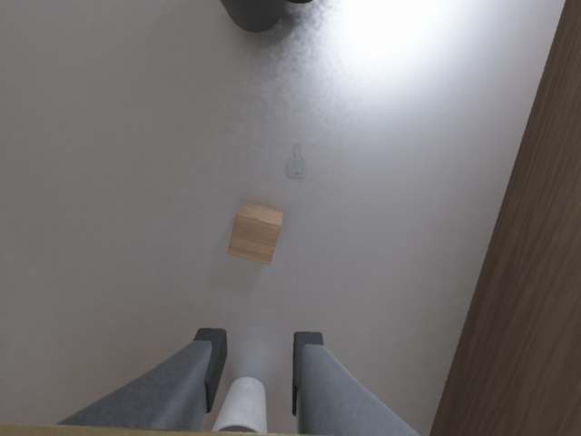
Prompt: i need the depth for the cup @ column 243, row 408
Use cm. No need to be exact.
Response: approximately 47 centimetres

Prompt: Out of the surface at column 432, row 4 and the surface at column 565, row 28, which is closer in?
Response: the surface at column 432, row 4

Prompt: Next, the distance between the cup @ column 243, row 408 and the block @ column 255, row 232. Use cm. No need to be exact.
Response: approximately 28 centimetres

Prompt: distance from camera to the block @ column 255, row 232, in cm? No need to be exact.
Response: approximately 40 centimetres

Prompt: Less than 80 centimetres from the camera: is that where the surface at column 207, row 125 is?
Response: yes

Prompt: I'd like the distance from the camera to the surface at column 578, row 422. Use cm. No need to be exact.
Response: approximately 47 centimetres

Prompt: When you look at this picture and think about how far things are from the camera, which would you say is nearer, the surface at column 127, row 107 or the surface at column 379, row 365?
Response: the surface at column 127, row 107

